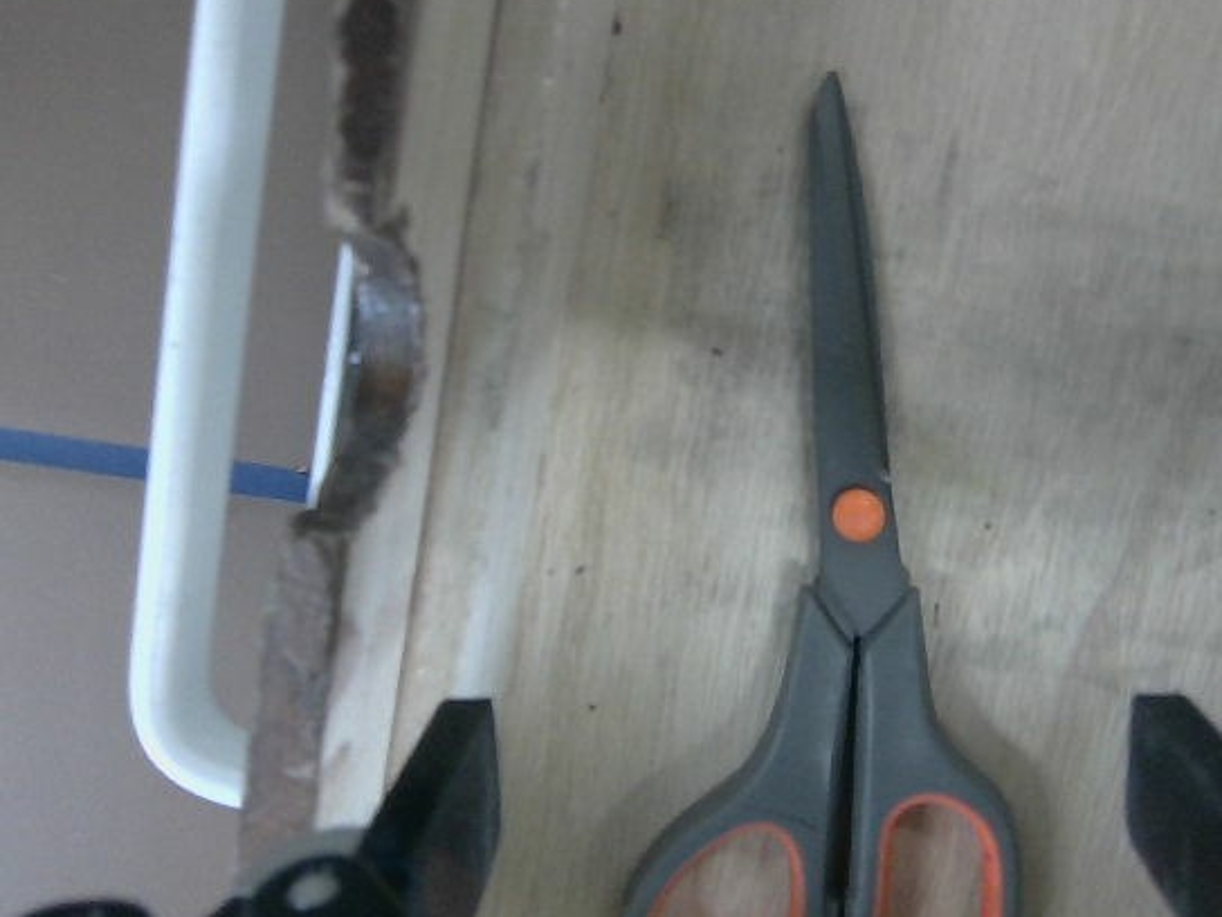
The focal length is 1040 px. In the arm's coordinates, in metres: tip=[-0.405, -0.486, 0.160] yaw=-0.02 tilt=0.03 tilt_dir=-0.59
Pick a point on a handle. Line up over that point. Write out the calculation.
Handle: at (192, 738)
Going straight down, the gripper lands at: (789, 717)
Offset right in the picture ≈ -0.102 m
Offset up in the picture ≈ 0.003 m
Picture right, in the arm's axes = (cos(yaw), sin(yaw)) = (cos(-0.02), sin(-0.02)) = (1.000, -0.020)
Picture up, in the arm's axes = (-sin(yaw), cos(yaw)) = (0.020, 1.000)
Move = offset right × picture right + offset up × picture up = -0.102 × (1.000, -0.020) + 0.003 × (0.020, 1.000) = (-0.102, 0.005) m
New position = tip + move = (-0.405, -0.486) + (-0.102, 0.005) = (-0.507, -0.481) m
Length of the move = √((-0.102)² + 0.005²) = 0.102 m
Lined up to begin with (within 0.02 m)? 0.102 ≥ 0.02, so no
